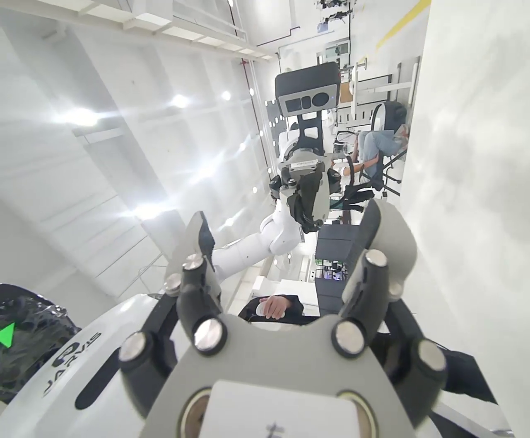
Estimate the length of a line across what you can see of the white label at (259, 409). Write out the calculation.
True size: about 3.7 cm
Opposite edges: (207, 409), (355, 409)
Apparent size = 355 - 207 = 148 px
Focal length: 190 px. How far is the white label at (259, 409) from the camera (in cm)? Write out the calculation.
Depth = focal length * true size / apparent size = 190 * 3.7 / 148 = 4.8 cm
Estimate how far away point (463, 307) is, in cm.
21.4
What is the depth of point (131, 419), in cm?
25.0
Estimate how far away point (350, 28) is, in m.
4.95
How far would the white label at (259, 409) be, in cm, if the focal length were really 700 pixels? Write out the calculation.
Depth = focal length * true size / apparent size = 700 * 3.7 / 148 = 17.5 cm
